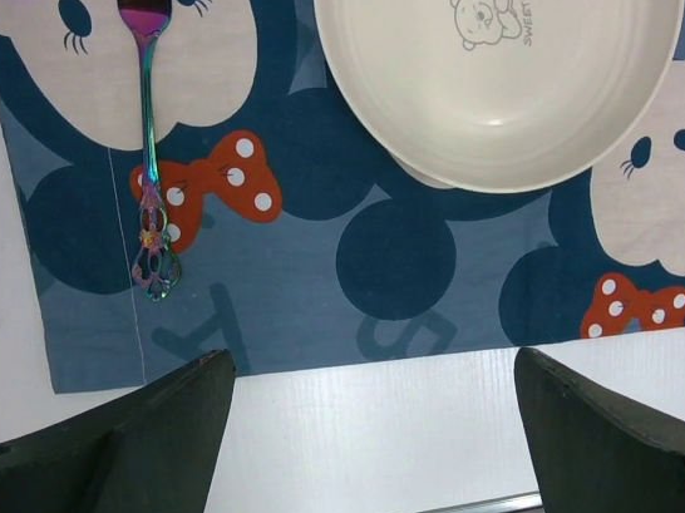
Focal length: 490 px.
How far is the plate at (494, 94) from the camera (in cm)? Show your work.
True size ≈ 17.2 cm
Edge pixels: (344, 95), (653, 95)
Size in the image = 653 - 344 = 309 px
Depth = focal length · true size / size in the image = 490 · 17.2 / 309 = 27.3 cm
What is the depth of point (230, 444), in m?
0.300
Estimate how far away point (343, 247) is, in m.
0.286
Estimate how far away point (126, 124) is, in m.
0.257
